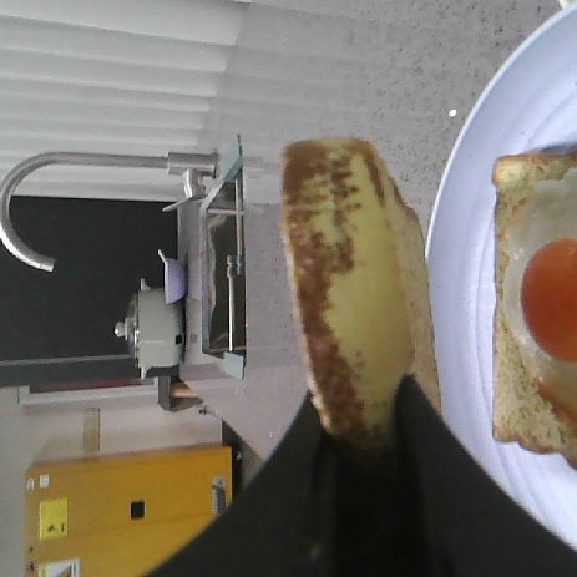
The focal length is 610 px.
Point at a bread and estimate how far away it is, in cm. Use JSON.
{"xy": [350, 231], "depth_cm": 9.1}
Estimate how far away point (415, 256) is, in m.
0.14
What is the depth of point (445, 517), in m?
0.07
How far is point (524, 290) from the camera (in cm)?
21.2
